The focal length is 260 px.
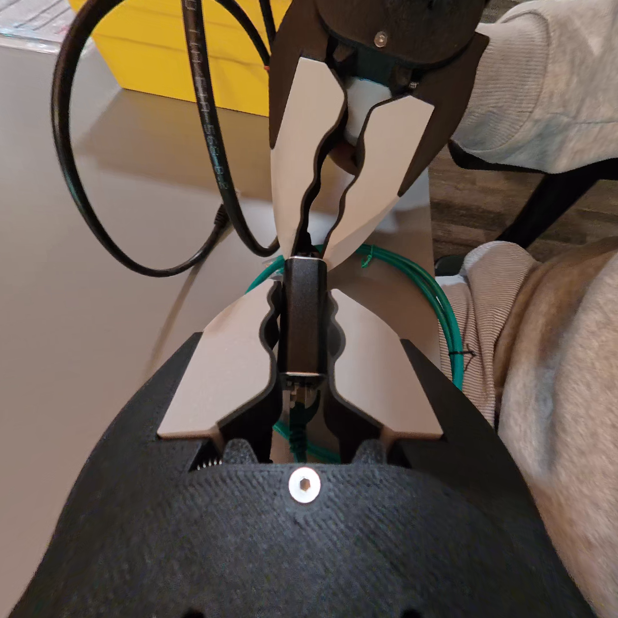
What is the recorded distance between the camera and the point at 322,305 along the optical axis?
0.122 m

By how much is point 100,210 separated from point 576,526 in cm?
44.9

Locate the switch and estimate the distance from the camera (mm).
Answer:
(302,317), 117 mm

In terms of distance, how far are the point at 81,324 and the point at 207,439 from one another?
19.1 centimetres

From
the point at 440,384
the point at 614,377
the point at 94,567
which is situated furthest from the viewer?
the point at 614,377

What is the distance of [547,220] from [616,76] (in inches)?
9.22

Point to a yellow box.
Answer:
(173,60)

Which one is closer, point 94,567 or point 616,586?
point 94,567

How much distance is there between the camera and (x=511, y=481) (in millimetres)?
54

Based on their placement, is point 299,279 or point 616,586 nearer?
point 299,279

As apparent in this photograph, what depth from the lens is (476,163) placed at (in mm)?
273

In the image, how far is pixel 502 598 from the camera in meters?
0.038

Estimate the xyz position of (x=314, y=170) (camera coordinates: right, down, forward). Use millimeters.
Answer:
(3, -68, 128)

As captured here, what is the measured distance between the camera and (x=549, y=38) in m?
0.181

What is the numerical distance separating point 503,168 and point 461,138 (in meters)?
0.095

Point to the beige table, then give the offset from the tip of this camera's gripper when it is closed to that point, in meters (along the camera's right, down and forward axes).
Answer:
[67, 334], offset (-0.172, 0.028, 0.042)

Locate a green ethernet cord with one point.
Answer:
(444, 307)

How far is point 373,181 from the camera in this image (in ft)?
0.416

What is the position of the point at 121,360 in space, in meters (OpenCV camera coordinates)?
(-0.130, 0.036, 0.180)

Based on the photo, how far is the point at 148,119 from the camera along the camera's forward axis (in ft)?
0.980

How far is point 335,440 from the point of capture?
0.166m
